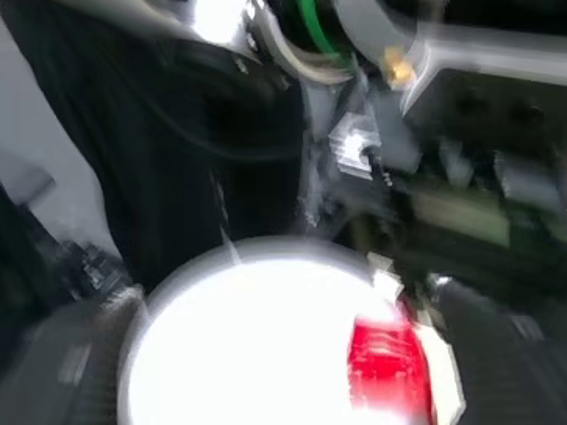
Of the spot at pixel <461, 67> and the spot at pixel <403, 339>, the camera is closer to the spot at pixel <403, 339>.
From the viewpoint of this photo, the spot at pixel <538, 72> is 0.117 metres away.
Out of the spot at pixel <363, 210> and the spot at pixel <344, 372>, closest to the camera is the spot at pixel <344, 372>.
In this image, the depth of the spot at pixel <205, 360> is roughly 0.089 metres.
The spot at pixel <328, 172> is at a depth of 0.143 metres.
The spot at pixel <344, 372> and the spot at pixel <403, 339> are 0.012 metres apart.
